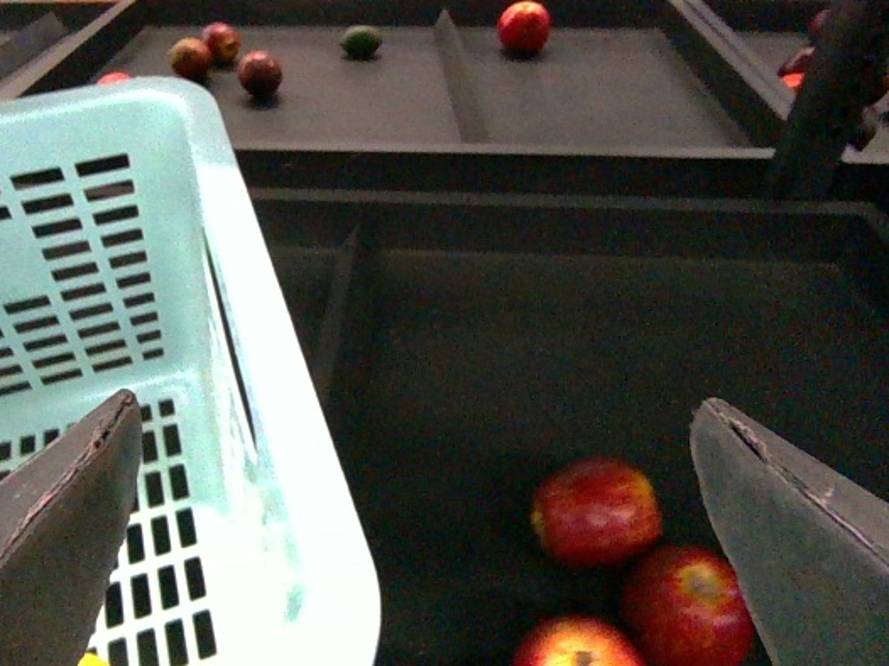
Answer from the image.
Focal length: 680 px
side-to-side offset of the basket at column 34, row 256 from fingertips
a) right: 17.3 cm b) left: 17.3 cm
b)

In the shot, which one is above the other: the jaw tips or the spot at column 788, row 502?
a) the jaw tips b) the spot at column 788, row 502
a)

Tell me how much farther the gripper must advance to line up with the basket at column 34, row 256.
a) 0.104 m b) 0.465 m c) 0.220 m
c)

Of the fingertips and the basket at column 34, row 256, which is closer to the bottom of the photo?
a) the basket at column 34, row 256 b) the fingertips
b)

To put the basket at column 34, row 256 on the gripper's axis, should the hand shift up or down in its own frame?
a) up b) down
b)

